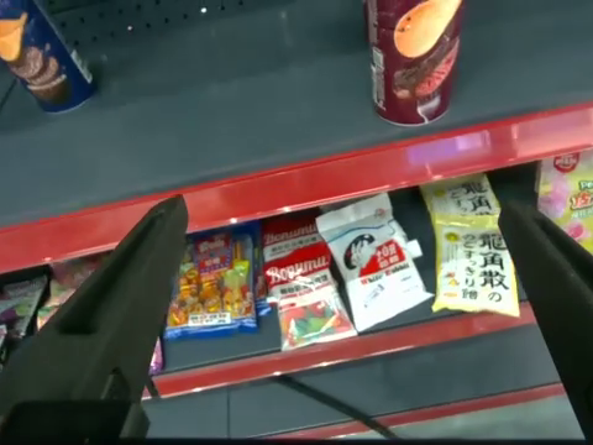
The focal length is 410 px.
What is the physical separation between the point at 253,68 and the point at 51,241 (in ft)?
0.85

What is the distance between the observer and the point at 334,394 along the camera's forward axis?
984mm

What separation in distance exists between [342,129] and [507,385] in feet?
2.86

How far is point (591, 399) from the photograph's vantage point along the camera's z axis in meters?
0.08

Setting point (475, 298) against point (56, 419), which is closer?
point (56, 419)

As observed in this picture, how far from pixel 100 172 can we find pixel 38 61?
0.15 meters

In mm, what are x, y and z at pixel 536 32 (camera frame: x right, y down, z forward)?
(231, -182, 385)

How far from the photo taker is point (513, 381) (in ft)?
3.06

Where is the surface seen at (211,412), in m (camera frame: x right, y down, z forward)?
(-0.209, 0.474, 1.019)

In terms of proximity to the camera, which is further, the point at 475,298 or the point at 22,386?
the point at 475,298

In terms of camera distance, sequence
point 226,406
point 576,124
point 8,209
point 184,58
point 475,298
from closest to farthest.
point 576,124
point 8,209
point 184,58
point 475,298
point 226,406

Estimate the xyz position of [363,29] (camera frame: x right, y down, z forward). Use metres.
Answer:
(0.075, -0.212, 0.450)

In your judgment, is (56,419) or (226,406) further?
(226,406)

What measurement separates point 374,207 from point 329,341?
0.824 feet

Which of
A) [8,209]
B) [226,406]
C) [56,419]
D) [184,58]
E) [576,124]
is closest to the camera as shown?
[56,419]

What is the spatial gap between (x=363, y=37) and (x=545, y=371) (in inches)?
35.41

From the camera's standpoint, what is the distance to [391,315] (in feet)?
2.18

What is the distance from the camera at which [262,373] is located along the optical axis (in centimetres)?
68.2

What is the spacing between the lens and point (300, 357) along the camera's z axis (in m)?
0.67

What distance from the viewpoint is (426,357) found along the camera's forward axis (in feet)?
3.25

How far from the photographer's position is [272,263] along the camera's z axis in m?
0.73

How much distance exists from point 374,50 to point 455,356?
0.88 meters

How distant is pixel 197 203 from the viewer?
34.8 cm
